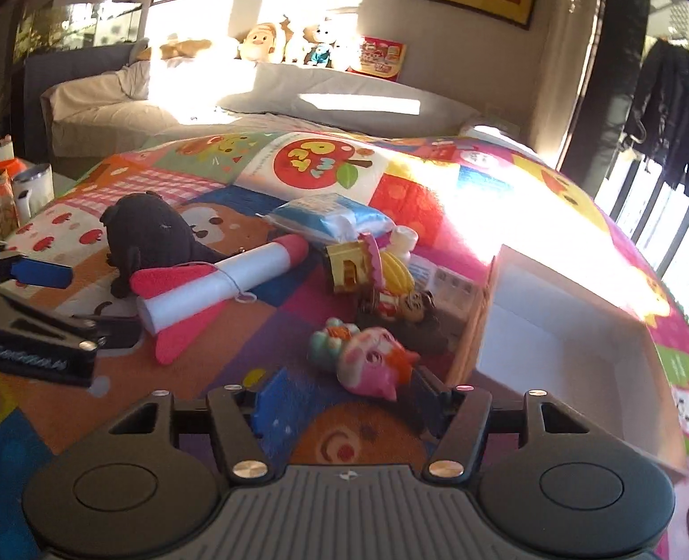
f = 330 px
What distance is pixel (575, 254) from the camera at (m)? -> 0.403 m.
Estimate depth: the doll at (366, 358). Answer in m. -> 0.194 m.
i need the depth for the box at (567, 331)
Answer in m. -> 0.296 m.
So how far away from us is the house at (366, 264) in this picture (m)? -> 0.271 m.
In this image, is the rocket at (218, 281) over 0.5 m away from the camera? -> Nope.
The plush at (151, 241) closer than the pack at (330, 214)? -> Yep.
So how far is the house at (366, 264) from the rocket at (218, 281) (m)? -> 0.118 m.
Say which is more distant from the camera: pixel (371, 394) or pixel (584, 181). -> Pixel (584, 181).
